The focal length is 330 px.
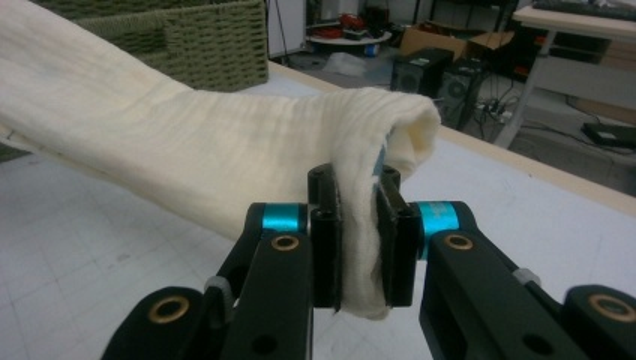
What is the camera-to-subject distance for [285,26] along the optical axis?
7.625ft

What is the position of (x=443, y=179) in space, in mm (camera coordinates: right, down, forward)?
(129, -1, 332)

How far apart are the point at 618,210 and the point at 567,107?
2.351 metres

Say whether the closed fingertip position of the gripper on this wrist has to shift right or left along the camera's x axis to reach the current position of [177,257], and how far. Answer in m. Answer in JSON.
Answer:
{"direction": "left", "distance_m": 0.113}

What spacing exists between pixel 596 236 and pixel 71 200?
18.01 inches

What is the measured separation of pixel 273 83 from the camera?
0.532 metres

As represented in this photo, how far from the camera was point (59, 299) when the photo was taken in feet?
0.696

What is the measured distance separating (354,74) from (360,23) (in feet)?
2.188

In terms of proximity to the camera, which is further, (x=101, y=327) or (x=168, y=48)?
(x=168, y=48)

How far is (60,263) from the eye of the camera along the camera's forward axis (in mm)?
235

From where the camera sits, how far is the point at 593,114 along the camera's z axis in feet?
6.711

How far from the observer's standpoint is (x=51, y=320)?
0.658ft

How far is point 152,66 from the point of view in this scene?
15.58 inches

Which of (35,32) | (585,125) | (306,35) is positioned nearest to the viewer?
(35,32)

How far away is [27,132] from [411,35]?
2781 mm

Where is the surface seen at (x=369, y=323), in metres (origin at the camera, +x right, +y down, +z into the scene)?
(0.034, 0.091, 0.206)

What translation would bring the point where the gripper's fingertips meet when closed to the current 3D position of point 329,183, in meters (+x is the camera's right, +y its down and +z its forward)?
(-0.005, -0.007, -0.017)

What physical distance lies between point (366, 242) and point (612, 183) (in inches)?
75.20

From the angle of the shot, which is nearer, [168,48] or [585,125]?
[168,48]

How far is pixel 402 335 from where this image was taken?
20.1cm

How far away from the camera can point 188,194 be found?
0.455 feet

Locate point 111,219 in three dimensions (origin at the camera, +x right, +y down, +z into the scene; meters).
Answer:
(-0.172, 0.033, 0.272)

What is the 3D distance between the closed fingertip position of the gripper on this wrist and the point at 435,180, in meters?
0.244

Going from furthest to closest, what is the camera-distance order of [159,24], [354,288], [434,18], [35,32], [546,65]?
1. [434,18]
2. [546,65]
3. [159,24]
4. [35,32]
5. [354,288]

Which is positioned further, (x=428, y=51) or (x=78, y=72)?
(x=428, y=51)

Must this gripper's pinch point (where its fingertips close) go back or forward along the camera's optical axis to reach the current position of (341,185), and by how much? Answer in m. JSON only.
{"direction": "back", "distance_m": 0.017}
